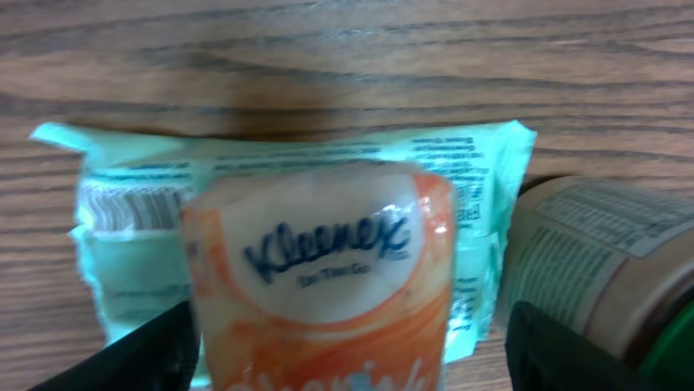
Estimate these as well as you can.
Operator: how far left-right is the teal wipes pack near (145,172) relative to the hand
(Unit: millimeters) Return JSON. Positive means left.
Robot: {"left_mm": 49}
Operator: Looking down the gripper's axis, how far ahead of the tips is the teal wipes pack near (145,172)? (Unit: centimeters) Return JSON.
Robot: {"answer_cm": 0.9}
